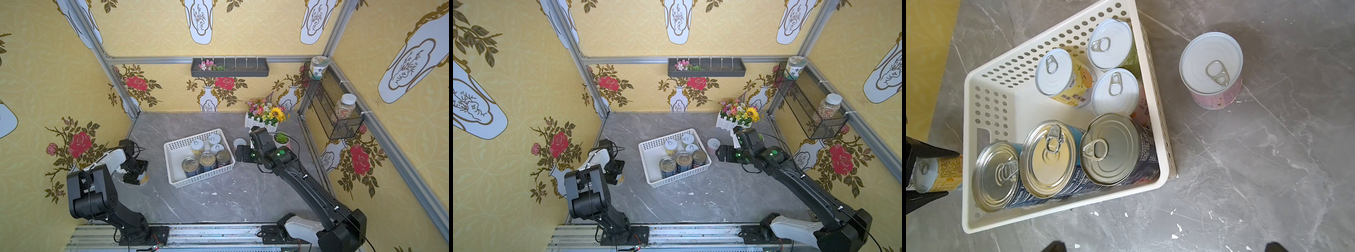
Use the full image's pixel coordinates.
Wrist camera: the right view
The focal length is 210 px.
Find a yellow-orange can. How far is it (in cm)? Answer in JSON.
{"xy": [941, 172], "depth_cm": 40.7}
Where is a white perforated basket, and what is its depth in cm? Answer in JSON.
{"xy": [1064, 204], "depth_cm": 27.0}
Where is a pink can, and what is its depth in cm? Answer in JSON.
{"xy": [1211, 69], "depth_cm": 25.4}
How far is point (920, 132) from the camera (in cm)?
56.6
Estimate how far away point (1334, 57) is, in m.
0.27
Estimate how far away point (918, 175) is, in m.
0.41
